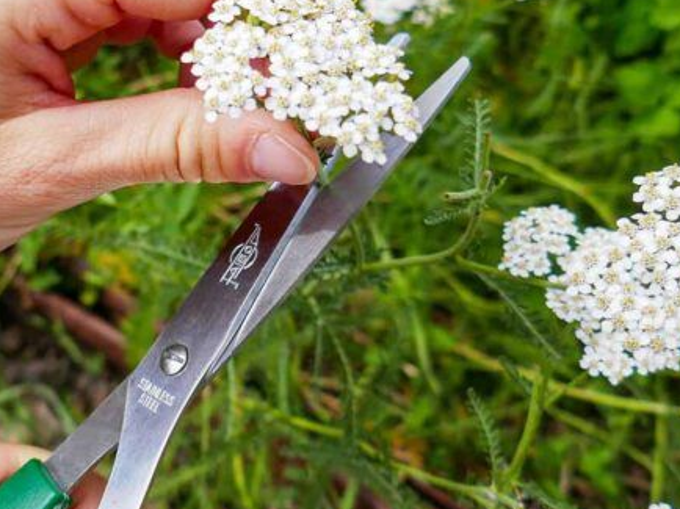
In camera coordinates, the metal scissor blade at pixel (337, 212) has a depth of 260 mm.
